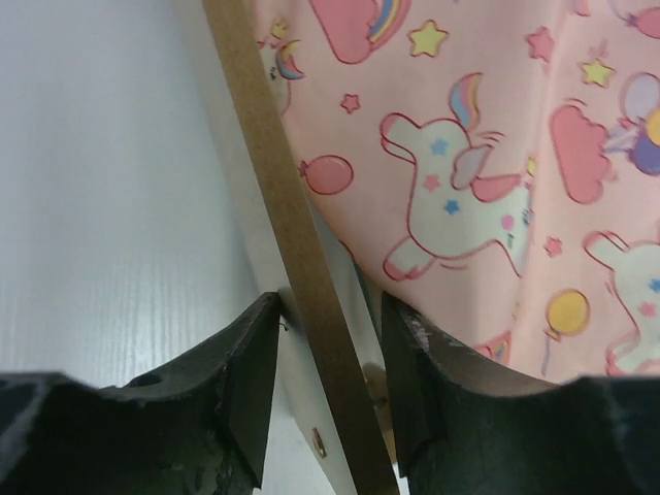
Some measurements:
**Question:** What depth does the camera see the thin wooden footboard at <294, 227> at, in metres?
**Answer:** 0.114 metres

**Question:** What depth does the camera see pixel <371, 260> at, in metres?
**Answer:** 0.145 metres

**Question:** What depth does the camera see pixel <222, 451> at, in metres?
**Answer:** 0.063 metres

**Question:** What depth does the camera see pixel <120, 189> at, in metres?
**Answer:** 0.235 metres

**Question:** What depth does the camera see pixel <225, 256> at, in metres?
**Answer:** 0.248 metres

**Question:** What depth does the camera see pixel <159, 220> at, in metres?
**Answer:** 0.239 metres

